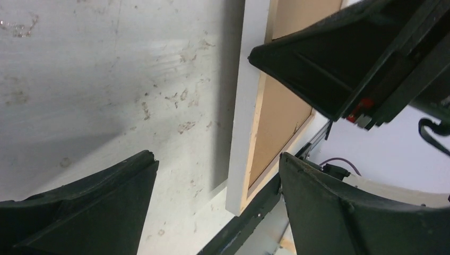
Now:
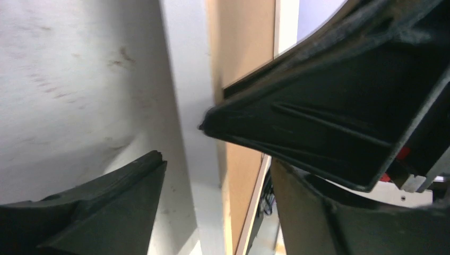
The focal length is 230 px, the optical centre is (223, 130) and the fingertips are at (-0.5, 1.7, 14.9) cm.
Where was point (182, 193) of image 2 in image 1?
[231, 111]
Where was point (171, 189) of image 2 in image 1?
[227, 108]
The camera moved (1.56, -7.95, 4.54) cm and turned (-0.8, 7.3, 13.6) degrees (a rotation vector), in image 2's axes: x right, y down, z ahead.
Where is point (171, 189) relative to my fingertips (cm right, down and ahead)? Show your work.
Match in image 1: (227, 108)
Lens distortion: small
With the camera's turn undone = (227, 108) rotated by (0.8, -7.3, -13.6) degrees = (192, 108)
Parallax in y = 108 - 189 = -81 px
Pixels from centre = 108 - 130 = -22 px
Depth = (focal length * move down - pixels from centre * move ahead) / parallax = (230 * (-7.95) - (-22) * 4.54) / (-81) = (-1828.5 - (-99.88)) / (-81) = -1728.62 / (-81) = 21.3 cm
Right of the camera = (x - centre x) * depth / focal length = (171 - 223) * 21.3 / 230 = -4.8 cm
Down from the camera = (y - centre y) * depth / focal length = (189 - 130) * 21.3 / 230 = 5.5 cm
From the fingertips = (right, down, depth) - fingertips = (-4.8, 5.5, 21.3) - (-0.5, 1.7, 14.9) = (-4.3, 3.8, 6.4) cm
Between the fingers? no
